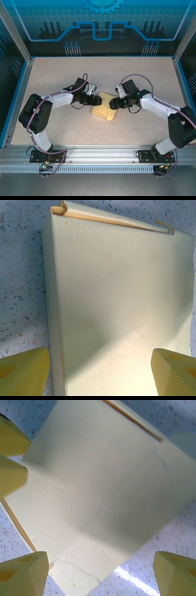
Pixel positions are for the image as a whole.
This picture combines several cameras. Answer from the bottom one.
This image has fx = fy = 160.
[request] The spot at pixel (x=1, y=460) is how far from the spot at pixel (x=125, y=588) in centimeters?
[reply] 16.3 centimeters
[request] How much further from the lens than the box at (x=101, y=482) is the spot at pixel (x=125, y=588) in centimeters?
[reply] 3.9 centimeters
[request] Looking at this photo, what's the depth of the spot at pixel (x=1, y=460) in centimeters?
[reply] 10.7 centimeters
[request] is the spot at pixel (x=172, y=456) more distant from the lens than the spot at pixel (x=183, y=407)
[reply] no
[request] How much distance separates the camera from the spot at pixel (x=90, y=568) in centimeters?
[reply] 12.9 centimeters
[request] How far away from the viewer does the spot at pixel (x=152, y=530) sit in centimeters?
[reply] 11.2 centimeters
